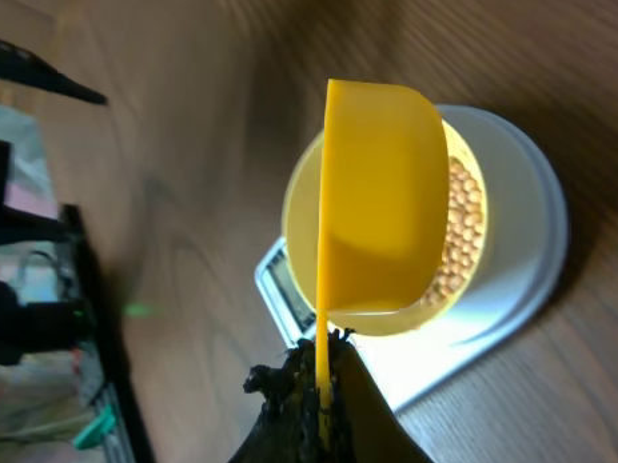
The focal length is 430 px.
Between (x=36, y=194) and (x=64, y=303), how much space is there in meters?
0.612

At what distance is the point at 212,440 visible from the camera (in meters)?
0.408

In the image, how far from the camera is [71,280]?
0.585 meters

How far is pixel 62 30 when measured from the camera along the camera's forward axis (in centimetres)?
79.1

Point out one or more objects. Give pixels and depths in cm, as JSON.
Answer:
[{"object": "scoop", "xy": [379, 203], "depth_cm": 9.6}, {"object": "bowl", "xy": [467, 242], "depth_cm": 22.7}]

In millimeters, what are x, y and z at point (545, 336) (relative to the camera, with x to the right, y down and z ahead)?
(130, 58, 238)

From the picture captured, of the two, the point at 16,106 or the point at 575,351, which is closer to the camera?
the point at 575,351

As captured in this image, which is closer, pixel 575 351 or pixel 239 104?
pixel 575 351

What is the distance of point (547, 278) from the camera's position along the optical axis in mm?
219

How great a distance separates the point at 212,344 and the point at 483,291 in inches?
11.05

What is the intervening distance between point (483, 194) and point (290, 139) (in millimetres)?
223

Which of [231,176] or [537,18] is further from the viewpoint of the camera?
[231,176]

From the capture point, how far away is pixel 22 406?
1446mm

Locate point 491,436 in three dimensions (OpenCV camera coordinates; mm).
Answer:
(106, 119, 251)

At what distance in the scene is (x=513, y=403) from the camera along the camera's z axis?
0.804 feet

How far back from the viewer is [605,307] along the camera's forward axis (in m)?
0.221

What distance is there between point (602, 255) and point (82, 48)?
791mm

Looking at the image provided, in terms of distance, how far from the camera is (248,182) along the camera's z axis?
0.409 meters
